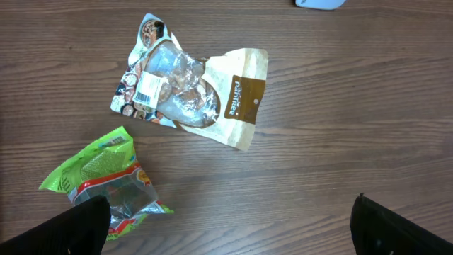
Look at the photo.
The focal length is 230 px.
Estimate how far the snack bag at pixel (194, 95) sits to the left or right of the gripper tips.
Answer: left: 5.2 cm
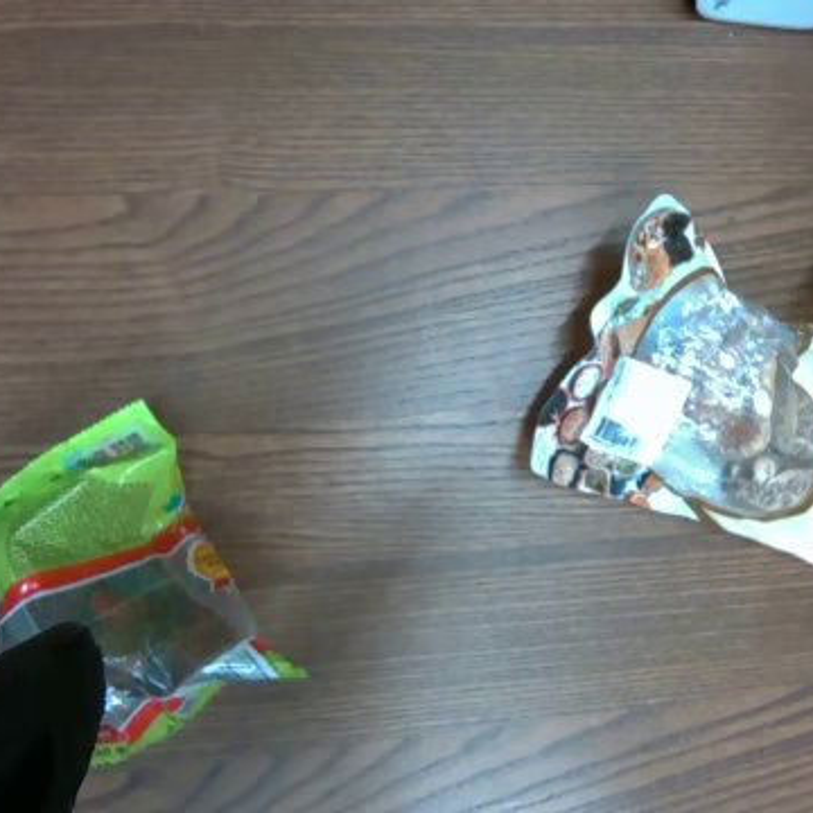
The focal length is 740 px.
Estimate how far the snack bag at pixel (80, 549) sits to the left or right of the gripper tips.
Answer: left: 16.8 cm
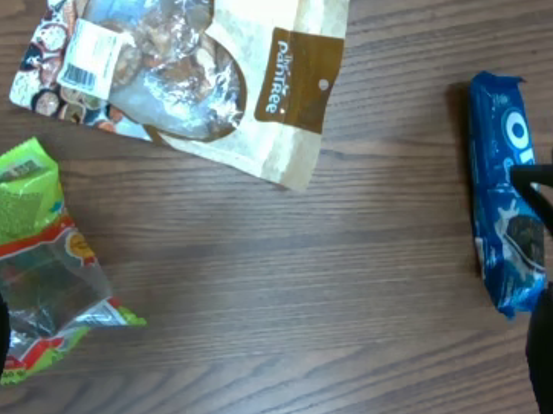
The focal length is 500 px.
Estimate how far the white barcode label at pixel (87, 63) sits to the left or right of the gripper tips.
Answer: left: 12.0 cm
